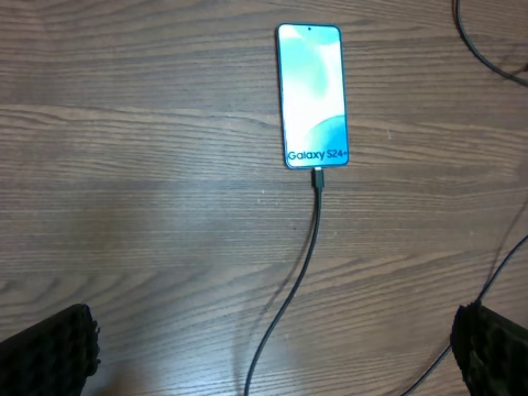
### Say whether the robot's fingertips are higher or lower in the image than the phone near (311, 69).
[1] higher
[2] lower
2

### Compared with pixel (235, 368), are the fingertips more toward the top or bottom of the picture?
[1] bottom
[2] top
2

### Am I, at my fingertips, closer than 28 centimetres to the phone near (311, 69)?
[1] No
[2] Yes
1

